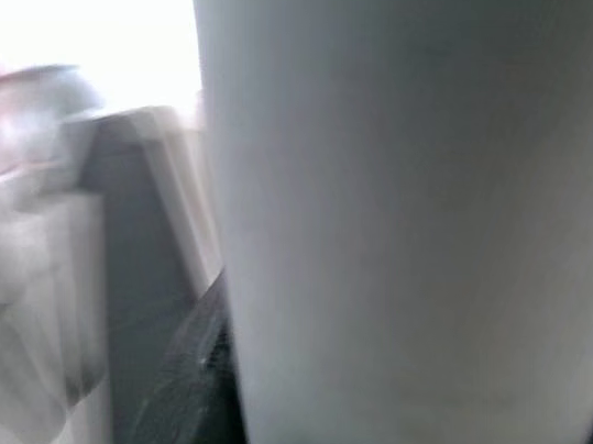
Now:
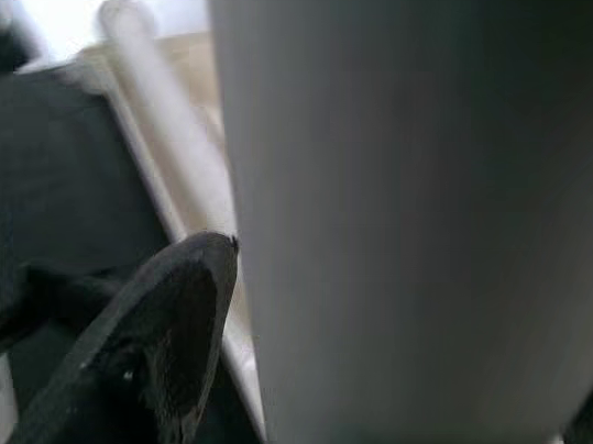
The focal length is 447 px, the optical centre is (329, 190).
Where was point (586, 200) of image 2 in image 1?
out of view
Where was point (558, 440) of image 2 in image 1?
out of view
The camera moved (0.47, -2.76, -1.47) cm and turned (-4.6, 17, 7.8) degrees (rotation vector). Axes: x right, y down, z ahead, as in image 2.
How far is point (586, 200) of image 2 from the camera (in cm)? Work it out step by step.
In image 1: out of view, so can't triangulate
Depth: about 4.7 cm
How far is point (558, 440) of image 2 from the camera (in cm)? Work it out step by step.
In image 1: out of view, so can't triangulate
Depth: about 7.0 cm
